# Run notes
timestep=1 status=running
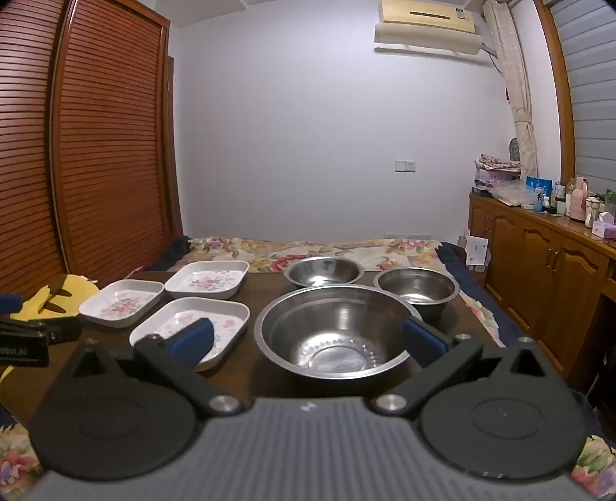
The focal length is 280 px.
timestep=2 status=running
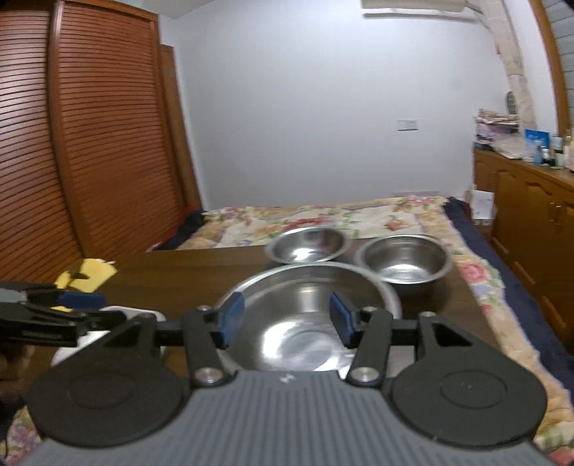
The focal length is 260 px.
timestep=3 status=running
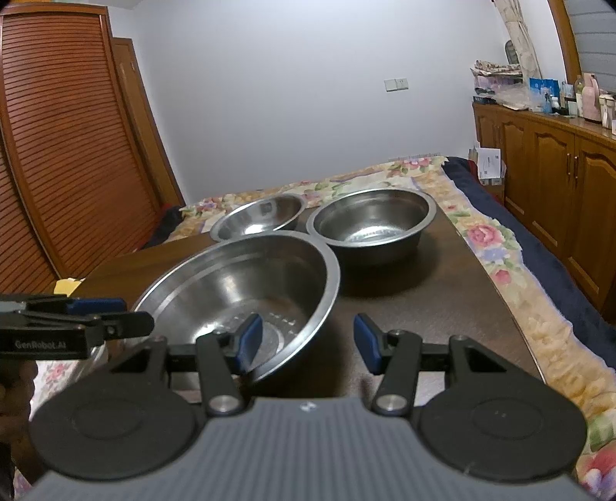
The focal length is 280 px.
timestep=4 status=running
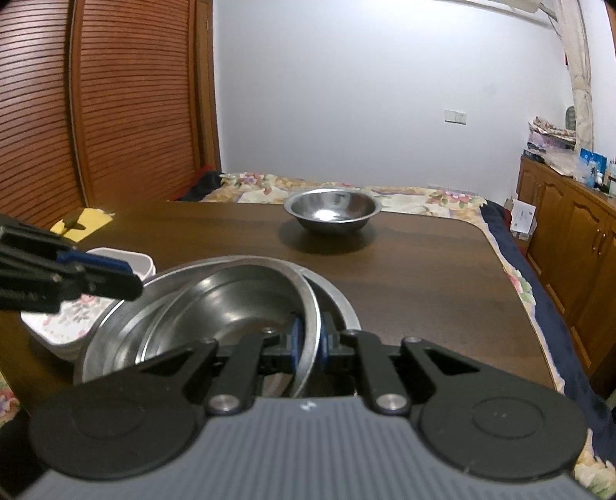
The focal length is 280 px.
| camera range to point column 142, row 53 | 31.8 in. |
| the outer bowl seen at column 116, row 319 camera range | 5.8 in. |
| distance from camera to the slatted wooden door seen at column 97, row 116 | 28.3 in. |
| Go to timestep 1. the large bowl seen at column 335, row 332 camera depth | 13.4 in. |
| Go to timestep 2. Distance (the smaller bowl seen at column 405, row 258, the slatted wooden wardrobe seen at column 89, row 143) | 45.4 in. |
